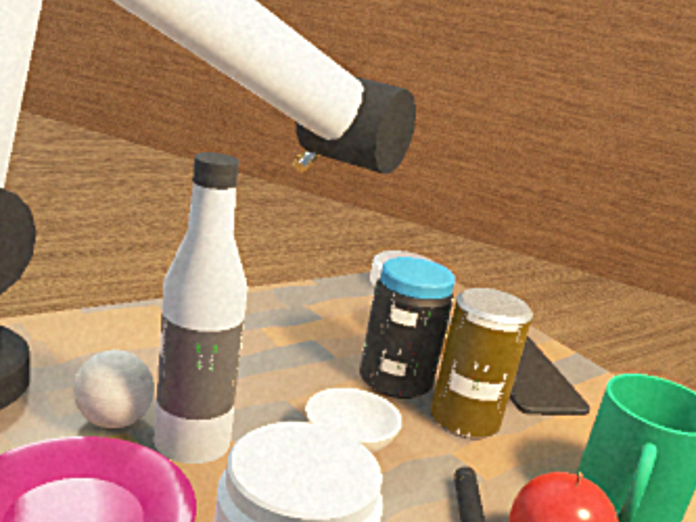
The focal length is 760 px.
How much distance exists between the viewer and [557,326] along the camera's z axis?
8.802 feet

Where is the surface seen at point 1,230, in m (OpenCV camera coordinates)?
(-0.253, -0.021, 0.561)

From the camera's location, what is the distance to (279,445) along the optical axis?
412mm

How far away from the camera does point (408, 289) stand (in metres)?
0.67

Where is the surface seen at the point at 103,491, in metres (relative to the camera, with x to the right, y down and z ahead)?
(-0.171, 0.162, 0.526)

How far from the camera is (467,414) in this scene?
0.66m

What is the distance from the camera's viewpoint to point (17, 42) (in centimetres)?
54.7

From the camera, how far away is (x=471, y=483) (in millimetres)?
578

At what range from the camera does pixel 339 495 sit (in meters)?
0.38

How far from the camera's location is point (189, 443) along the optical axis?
569mm

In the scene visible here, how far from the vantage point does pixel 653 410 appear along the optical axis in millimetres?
618
